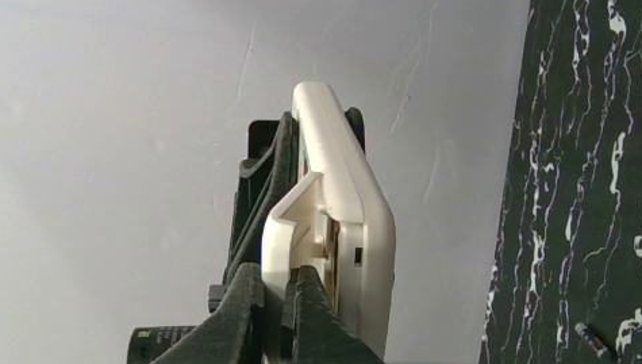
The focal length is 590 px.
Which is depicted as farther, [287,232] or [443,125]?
[443,125]

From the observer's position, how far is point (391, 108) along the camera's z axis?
70.7 cm

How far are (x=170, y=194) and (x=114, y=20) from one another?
0.20 meters

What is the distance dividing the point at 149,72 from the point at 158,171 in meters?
0.11

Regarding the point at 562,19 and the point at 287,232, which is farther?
the point at 562,19

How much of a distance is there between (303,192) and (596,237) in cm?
44.2

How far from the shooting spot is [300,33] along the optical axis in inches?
27.14

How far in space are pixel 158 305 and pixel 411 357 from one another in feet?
1.03

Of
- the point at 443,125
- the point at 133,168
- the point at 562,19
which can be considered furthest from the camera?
the point at 443,125

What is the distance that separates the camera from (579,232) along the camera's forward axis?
1.781 ft

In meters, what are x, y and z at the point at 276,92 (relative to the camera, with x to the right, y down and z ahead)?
(-0.052, -0.103, 0.688)

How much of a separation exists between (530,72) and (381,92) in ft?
0.56

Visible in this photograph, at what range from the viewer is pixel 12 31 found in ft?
2.12

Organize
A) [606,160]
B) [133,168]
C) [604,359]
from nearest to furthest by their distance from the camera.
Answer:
[604,359]
[606,160]
[133,168]

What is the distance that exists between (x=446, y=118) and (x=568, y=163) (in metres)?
0.18

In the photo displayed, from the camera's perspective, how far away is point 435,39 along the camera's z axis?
71.1 cm

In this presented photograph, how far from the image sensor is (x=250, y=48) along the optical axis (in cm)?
68.2

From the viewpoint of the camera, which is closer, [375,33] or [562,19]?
[562,19]

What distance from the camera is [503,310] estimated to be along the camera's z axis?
665mm

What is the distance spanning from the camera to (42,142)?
25.81 inches

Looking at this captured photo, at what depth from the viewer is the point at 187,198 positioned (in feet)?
2.23

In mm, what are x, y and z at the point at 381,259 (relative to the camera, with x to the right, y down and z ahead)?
(13, 17, 129)

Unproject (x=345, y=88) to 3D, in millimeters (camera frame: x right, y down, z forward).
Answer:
(28, -109, 699)
